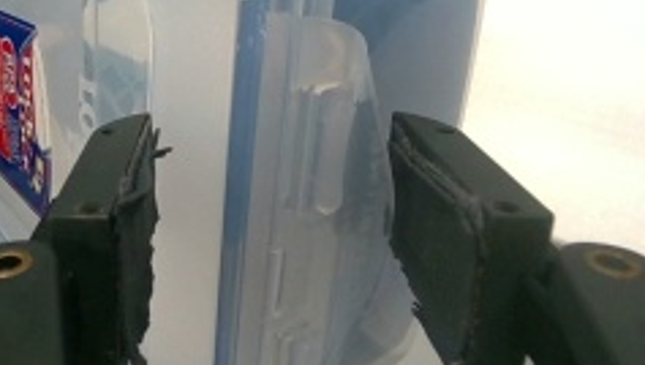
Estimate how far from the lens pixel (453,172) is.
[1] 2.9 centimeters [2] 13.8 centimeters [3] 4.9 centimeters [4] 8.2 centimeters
[4]
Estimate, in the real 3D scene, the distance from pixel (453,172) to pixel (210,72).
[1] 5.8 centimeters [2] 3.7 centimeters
[2]
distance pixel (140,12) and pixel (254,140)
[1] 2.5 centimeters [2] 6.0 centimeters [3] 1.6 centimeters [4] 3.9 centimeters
[4]
